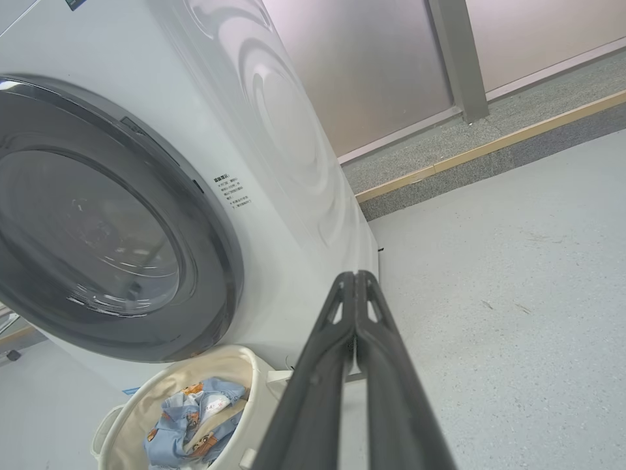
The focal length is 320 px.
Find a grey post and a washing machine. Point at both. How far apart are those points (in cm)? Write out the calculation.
Grey post: at (454, 57), depth: about 109.8 cm
Washing machine: at (130, 185), depth: about 40.1 cm
Offset across the image: about 83.1 cm
Depth offset = 109.8 - 40.1 = 69.7 cm
Distance = sqrt(offset across the image^2 + depth offset^2) = sqrt(83.1^2 + 69.7^2) = 108.5 cm
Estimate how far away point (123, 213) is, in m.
0.49
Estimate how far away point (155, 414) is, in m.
0.59
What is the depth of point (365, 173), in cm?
123.0
